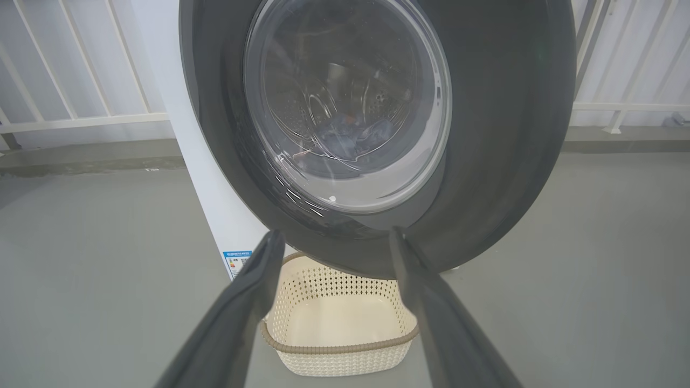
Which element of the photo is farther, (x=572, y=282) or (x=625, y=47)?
(x=625, y=47)

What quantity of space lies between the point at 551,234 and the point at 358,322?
656mm

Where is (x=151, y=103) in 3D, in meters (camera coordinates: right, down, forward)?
(-0.791, -0.342, 1.042)

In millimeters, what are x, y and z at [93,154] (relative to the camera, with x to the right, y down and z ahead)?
(-1105, -145, 1099)

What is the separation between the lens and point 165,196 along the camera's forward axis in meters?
0.949

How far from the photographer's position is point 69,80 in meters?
0.964

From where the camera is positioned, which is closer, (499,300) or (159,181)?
(499,300)

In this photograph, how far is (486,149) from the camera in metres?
0.247

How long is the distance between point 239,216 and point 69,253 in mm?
637

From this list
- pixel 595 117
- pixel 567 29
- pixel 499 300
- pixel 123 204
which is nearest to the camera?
pixel 567 29

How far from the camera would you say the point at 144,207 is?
0.895 m

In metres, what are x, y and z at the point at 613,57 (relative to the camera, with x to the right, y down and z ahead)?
(1.207, -0.585, 1.108)

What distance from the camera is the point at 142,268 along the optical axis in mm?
680

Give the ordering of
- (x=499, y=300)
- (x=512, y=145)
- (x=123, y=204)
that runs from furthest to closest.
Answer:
(x=123, y=204) → (x=499, y=300) → (x=512, y=145)

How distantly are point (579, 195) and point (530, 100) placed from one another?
1.065 metres

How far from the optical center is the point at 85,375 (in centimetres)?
46.2

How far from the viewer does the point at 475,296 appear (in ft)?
1.977

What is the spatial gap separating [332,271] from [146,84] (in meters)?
1.045

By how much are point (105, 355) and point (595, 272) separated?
3.746 feet

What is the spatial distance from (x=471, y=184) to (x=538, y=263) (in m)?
0.598

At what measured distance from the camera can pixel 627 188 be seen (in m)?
0.999

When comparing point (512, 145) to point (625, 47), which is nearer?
point (512, 145)

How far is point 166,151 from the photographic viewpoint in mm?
1101
